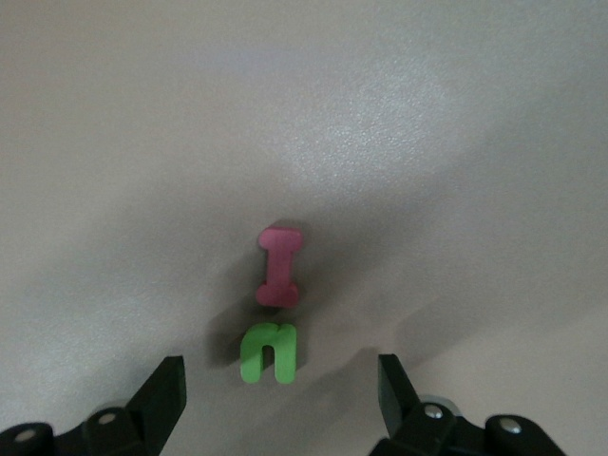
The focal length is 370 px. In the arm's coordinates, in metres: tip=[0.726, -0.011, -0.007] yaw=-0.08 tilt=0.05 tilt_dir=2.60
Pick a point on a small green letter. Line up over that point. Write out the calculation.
Small green letter: at (285, 353)
Spot straight below the gripper: (282, 363)
Offset right in the image ≈ 0.002 m
Offset up in the image ≈ 0.008 m
Image right, in the arm's axes = (cos(yaw), sin(yaw)) = (cos(-0.08), sin(-0.08)) = (0.997, -0.080)
Image up, in the arm's axes = (-sin(yaw), cos(yaw)) = (0.080, 0.997)
Move = offset right * image right + offset up * image up = 0.002 * (0.997, -0.080) + 0.008 * (0.080, 0.997) = (0.003, 0.008) m
Target = tip + move = (0.726, -0.011) + (0.003, 0.008) = (0.729, -0.003) m
Distance to move = sqrt(0.003^2 + 0.008^2) = 0.009 m
Lined up to begin with (within 0.02 m)? 0.009 < 0.02, so yes
